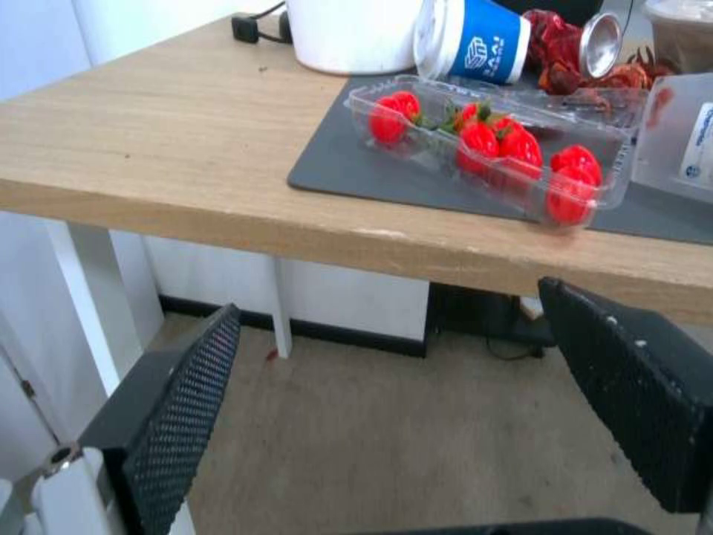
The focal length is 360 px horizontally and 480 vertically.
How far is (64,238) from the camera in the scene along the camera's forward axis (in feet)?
1.225

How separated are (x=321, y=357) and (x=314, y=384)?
82mm

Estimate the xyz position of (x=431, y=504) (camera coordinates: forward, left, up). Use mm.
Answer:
(827, -169, -395)

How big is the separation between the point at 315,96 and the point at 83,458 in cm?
37.0

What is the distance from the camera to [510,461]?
900 millimetres

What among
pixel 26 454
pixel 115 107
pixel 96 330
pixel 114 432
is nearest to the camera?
pixel 114 432

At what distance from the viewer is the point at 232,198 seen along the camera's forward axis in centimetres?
23.5

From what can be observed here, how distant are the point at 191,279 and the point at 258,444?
479 millimetres

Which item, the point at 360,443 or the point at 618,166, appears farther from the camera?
the point at 360,443

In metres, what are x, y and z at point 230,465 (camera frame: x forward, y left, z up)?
(0.874, 0.309, -0.346)

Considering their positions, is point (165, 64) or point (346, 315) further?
point (346, 315)

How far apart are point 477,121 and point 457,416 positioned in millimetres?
836

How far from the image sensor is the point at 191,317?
1211mm

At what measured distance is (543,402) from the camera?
3.331 ft

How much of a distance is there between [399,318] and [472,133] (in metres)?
0.843

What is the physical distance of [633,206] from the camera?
0.764ft

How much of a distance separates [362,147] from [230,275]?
2.991 ft

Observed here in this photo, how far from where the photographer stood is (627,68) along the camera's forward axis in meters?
0.371

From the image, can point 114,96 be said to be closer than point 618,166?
No

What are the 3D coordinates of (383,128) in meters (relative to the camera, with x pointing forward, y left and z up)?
(0.266, -0.019, 0.081)

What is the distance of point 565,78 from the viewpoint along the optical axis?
0.371 m

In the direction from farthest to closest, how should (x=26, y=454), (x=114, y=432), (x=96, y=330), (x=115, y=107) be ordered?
1. (x=26, y=454)
2. (x=96, y=330)
3. (x=115, y=107)
4. (x=114, y=432)

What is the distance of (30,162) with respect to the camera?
263mm
